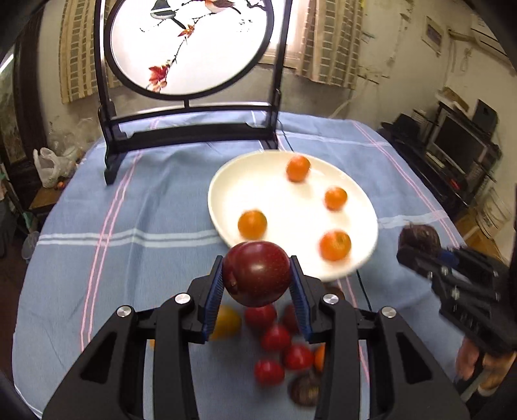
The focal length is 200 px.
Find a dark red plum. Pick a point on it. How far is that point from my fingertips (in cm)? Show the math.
Where the fingertips would meet: pixel (255, 264), depth ≈ 13.1 cm
Dark red plum: pixel (257, 273), depth ≈ 9.3 cm
Ahead = object depth - fingertip depth = 9.3 - 13.1 = -3.8 cm
Right of the fingertips ≈ 0.1 cm
Down from the fingertips ≈ -0.5 cm
Straight-line distance = √(ahead² + right² + down²) = √((-3.8)² + 0.1² + (-0.5)²) = 3.8 cm
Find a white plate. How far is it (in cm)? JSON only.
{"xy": [258, 191], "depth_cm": 32.3}
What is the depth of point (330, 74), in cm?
72.8
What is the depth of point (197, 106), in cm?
32.6
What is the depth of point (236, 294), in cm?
9.6
